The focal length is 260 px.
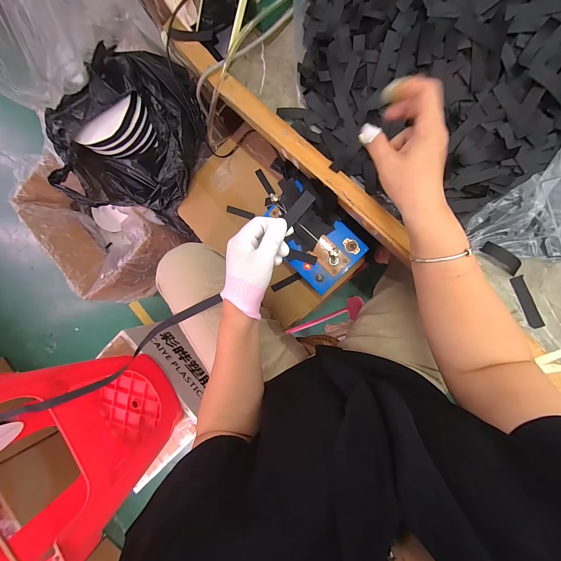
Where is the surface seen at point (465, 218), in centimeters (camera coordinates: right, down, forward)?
(25.0, -8.3, 35.0)

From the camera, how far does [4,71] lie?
424mm

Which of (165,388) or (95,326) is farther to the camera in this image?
(95,326)

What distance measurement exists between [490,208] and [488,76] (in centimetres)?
16.7

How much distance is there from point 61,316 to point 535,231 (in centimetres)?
172.4

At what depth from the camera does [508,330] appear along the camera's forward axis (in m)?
0.27

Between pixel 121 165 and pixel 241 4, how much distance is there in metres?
0.43

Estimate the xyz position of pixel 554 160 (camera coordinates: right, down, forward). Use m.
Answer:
(0.342, -0.149, 0.323)

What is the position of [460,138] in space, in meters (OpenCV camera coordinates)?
(0.235, -0.185, 0.339)

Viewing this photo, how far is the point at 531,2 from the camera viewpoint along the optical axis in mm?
320

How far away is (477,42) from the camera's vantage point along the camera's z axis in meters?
0.33

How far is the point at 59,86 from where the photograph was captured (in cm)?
43.6

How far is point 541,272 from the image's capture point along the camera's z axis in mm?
341

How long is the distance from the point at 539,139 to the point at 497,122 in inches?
2.10

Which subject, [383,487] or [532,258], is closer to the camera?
[383,487]

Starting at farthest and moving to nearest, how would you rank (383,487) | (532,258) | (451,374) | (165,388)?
(165,388) → (532,258) → (451,374) → (383,487)

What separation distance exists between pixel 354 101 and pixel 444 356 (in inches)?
14.28

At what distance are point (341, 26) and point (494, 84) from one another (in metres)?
0.22

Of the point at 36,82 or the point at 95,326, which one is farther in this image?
the point at 95,326

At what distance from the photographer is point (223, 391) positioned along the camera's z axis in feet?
1.10

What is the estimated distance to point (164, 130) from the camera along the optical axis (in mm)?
619

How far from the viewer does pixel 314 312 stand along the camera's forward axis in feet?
3.34

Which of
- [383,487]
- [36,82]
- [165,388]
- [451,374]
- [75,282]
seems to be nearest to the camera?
[383,487]
